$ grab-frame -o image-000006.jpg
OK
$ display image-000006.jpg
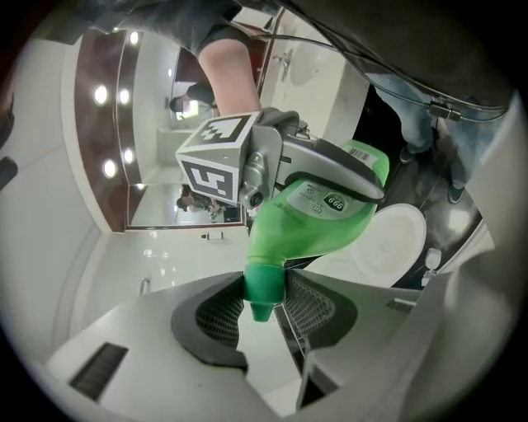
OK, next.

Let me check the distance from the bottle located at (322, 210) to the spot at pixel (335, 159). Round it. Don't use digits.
five centimetres
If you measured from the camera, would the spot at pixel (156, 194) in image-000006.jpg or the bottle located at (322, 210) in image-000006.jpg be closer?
the bottle located at (322, 210) in image-000006.jpg
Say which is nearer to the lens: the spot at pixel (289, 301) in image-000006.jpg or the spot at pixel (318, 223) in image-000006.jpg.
the spot at pixel (289, 301) in image-000006.jpg
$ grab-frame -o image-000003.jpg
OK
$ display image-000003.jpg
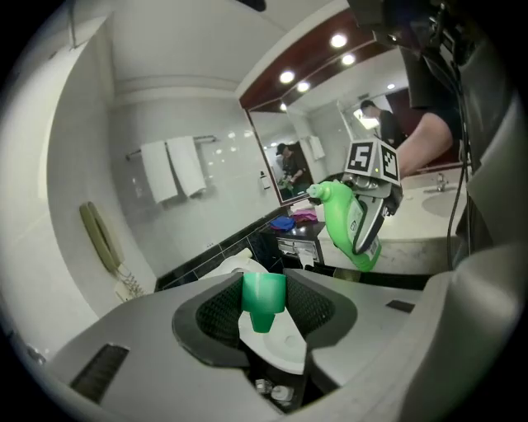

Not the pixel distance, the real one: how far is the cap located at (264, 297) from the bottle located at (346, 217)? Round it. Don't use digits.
seventeen centimetres
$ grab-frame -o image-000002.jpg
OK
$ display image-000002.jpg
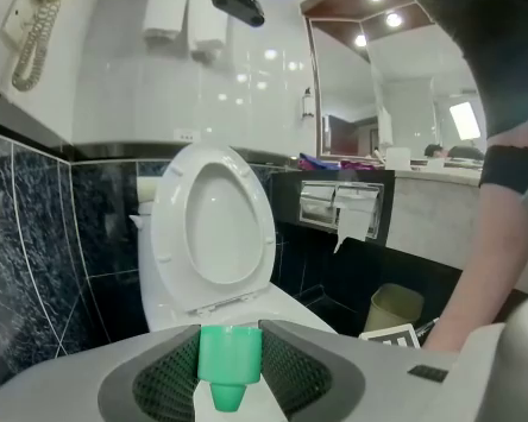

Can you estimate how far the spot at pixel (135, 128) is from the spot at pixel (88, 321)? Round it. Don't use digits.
sixty-six centimetres
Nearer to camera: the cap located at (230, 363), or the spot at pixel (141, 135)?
the cap located at (230, 363)
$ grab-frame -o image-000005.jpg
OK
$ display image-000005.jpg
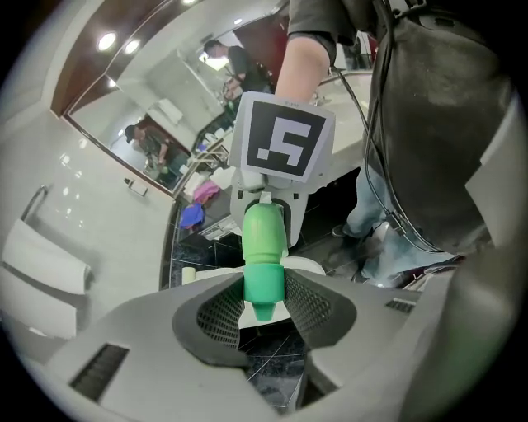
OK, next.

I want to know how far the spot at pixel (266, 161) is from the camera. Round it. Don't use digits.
ten centimetres
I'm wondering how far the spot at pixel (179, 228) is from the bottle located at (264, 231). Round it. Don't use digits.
ninety-four centimetres
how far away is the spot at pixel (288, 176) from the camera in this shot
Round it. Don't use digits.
eleven centimetres
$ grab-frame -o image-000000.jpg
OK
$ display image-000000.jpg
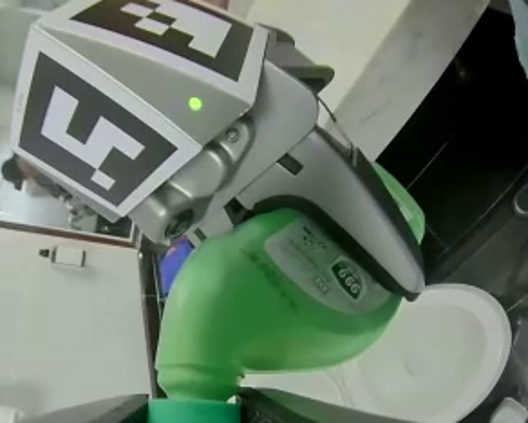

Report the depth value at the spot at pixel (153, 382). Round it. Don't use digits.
sixty-eight centimetres
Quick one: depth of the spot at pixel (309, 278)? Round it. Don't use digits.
twelve centimetres
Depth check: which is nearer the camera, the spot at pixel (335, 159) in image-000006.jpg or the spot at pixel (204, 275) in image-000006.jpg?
the spot at pixel (335, 159) in image-000006.jpg
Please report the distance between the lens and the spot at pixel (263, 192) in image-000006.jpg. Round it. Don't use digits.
fourteen centimetres
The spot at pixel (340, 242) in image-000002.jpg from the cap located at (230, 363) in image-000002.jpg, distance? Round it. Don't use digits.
fifty-eight centimetres
